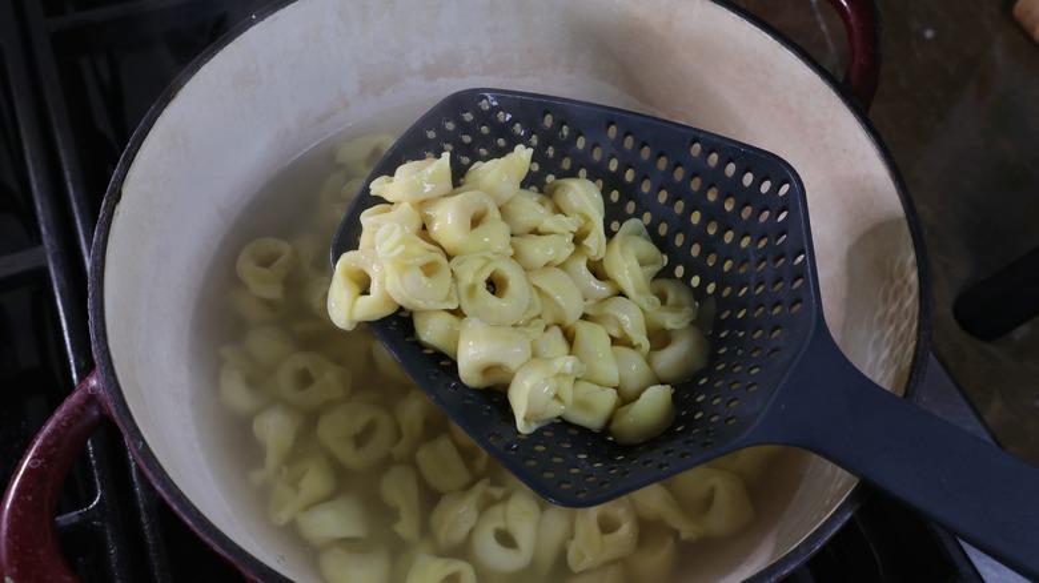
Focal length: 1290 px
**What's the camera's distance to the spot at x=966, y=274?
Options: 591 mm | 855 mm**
591 mm

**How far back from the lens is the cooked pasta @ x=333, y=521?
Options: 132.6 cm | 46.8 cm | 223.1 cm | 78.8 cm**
46.8 cm

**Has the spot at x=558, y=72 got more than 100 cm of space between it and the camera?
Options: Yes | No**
No

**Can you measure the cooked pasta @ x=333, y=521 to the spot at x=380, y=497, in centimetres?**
2.3 cm

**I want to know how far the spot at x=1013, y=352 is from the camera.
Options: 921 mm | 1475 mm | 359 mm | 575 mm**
575 mm

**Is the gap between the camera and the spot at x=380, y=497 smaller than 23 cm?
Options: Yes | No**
No

